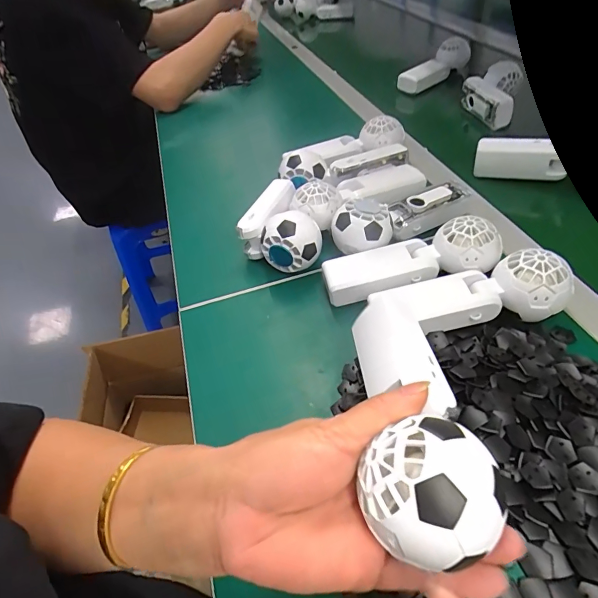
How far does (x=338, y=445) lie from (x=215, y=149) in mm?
747

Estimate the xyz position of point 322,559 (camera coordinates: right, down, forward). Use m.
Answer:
(0.010, 0.116, 0.175)

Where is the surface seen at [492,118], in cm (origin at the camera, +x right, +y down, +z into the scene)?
(30.1, -28.0, 61.1)

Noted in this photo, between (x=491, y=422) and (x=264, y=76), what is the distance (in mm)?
897

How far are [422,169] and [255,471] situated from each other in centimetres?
55.6

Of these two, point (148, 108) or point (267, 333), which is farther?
point (148, 108)

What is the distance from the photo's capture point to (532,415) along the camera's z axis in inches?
11.24

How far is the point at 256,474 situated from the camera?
6.88 inches

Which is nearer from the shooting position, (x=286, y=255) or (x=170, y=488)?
(x=170, y=488)

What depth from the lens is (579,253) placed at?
52.8cm

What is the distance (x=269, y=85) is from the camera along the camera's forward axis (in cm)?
89.7

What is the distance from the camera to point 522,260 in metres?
0.337

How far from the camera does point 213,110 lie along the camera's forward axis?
2.601ft

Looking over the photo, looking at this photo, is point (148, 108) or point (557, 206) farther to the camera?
point (148, 108)

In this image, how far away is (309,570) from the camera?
0.173 meters

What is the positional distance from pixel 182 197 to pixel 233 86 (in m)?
0.269

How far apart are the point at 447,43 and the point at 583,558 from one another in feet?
2.882

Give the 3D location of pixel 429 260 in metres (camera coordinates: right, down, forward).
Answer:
(0.125, -0.037, 0.377)

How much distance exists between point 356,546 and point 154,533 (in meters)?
0.094

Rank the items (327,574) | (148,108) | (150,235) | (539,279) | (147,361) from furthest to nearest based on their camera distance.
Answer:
(150,235) → (147,361) → (148,108) → (539,279) → (327,574)

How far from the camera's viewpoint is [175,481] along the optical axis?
18.9 cm

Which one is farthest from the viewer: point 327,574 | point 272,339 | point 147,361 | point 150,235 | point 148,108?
point 150,235

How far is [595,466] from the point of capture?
10.33 inches
